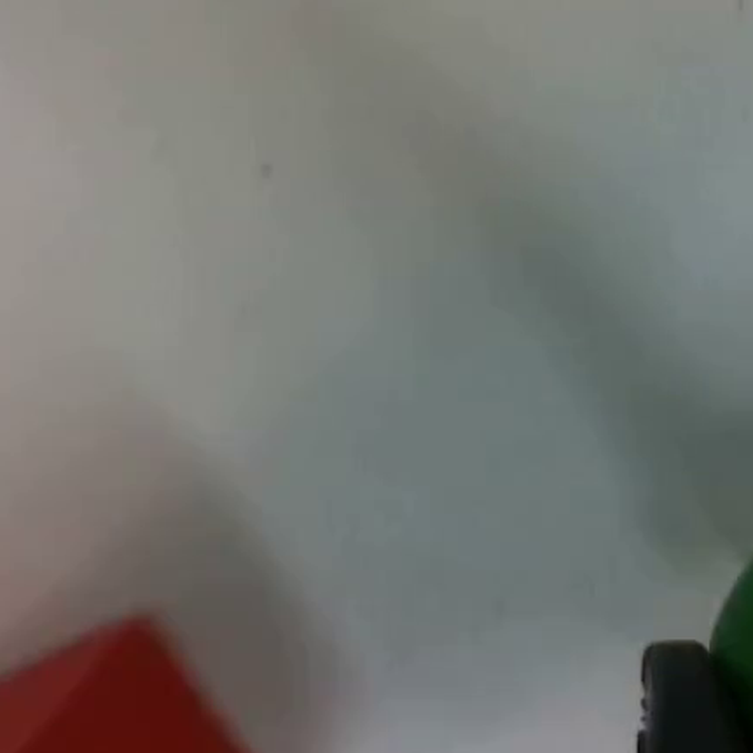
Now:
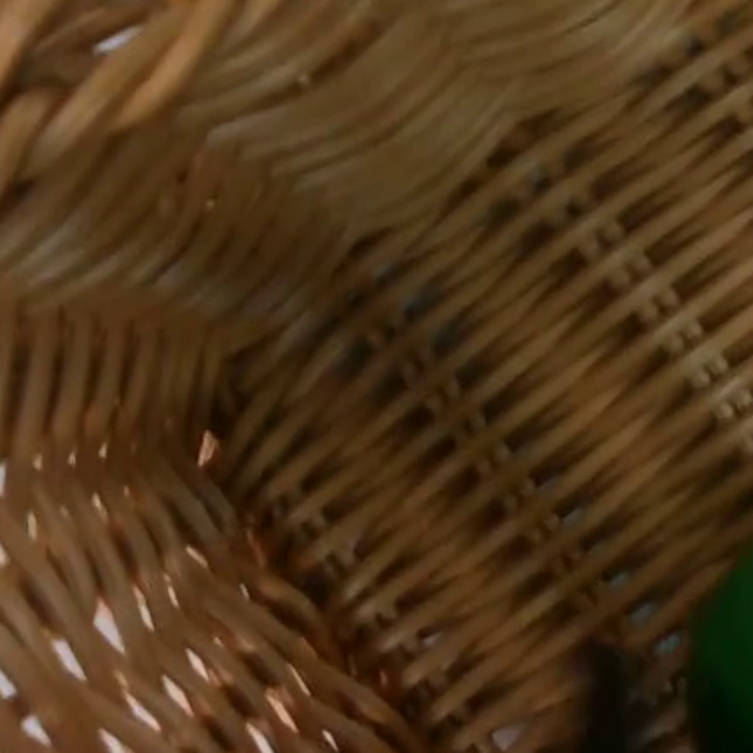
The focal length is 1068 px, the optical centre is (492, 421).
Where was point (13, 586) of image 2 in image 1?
out of view
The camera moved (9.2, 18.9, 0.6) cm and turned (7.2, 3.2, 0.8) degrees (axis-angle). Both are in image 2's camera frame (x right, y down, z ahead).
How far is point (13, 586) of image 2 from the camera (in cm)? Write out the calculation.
Same point in image 1: out of view, so can't triangulate
Estimated depth ≈ 10.4 cm
